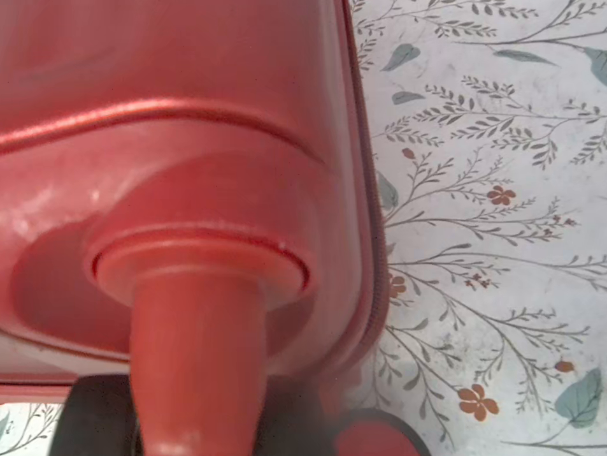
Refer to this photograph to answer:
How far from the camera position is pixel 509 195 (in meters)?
0.328

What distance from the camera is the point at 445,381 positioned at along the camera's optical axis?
0.929 ft

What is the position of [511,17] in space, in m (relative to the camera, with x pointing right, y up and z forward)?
(0.152, 0.151, 0.389)

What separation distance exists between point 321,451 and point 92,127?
6.4 cm

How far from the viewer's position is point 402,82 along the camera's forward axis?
376mm

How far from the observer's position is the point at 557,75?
36.2cm

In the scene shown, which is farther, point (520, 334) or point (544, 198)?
point (544, 198)

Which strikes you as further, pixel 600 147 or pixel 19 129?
pixel 600 147

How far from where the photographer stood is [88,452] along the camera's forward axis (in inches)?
2.41

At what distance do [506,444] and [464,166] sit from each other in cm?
16.6

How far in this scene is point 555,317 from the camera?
29.4 centimetres

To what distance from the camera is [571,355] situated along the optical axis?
28.5cm

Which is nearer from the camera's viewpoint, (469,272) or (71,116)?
(71,116)

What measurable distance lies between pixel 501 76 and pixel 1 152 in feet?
1.205

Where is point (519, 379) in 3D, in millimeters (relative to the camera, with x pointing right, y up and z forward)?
(116, -80, 282)

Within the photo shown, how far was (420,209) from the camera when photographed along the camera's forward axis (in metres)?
0.330

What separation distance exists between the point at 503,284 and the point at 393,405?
0.097m
